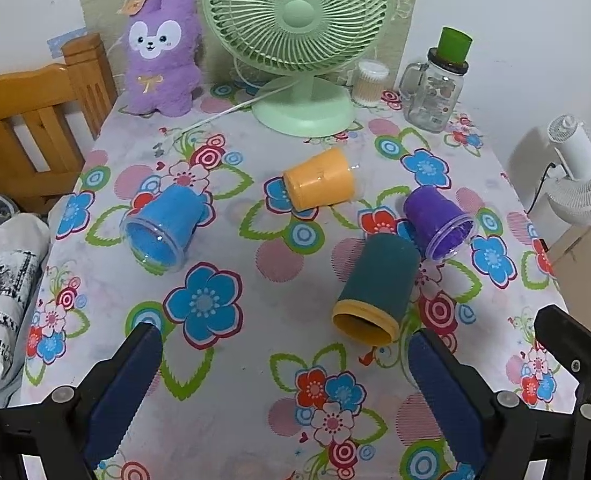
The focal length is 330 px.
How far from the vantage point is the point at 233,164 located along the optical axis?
45.1 centimetres

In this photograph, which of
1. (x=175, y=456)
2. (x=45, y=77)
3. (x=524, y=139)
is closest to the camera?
(x=175, y=456)

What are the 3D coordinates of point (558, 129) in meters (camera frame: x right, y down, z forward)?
(0.633, -0.260, 0.569)

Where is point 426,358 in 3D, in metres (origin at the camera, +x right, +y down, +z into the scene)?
(0.045, 0.041, 0.101)

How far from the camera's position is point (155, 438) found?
0.251m

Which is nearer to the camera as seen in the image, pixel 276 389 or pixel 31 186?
pixel 276 389

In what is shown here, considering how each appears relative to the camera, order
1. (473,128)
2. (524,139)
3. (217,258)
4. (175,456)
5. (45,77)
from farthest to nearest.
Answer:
1. (524,139)
2. (473,128)
3. (45,77)
4. (217,258)
5. (175,456)

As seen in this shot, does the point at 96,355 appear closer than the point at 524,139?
Yes

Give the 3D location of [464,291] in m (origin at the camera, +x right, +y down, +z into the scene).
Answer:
(0.208, 0.064, 0.366)

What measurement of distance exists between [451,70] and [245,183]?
37.0 centimetres

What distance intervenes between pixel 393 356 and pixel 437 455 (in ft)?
0.397

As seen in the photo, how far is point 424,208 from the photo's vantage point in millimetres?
369

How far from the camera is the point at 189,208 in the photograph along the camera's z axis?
0.345 m

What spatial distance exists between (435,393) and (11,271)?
2.087 ft

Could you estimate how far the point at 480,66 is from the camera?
564 millimetres

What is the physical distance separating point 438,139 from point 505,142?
1.332 feet

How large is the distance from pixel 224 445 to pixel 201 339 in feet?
0.361

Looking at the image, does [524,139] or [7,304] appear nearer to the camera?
[7,304]

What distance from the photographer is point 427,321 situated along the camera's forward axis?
0.342 m

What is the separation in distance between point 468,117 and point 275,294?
1.820 ft

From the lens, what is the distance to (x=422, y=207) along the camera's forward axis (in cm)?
37.1

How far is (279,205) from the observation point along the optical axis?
0.414 metres

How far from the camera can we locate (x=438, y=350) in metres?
0.097
